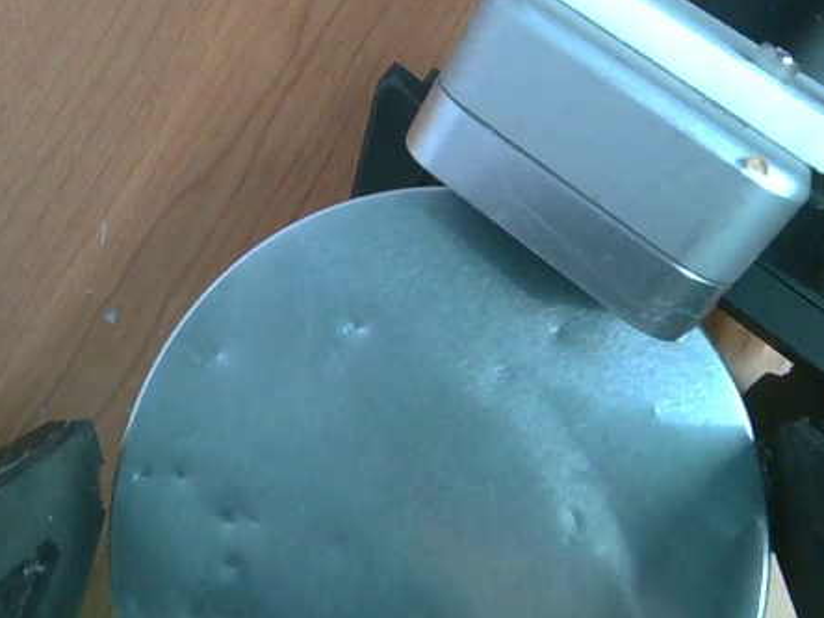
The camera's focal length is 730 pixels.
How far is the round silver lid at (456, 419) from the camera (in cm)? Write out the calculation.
Physical span: about 7.9 cm
Opposite edges: (132, 419), (746, 419)
Span in pixels = 746 - 132 = 614 px
Distance from the camera = focal length * physical span / span in pixels = 730 * 7.9 / 614 = 9.4 cm
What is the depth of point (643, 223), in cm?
7.8
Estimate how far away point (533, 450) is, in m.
0.091
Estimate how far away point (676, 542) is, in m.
0.088
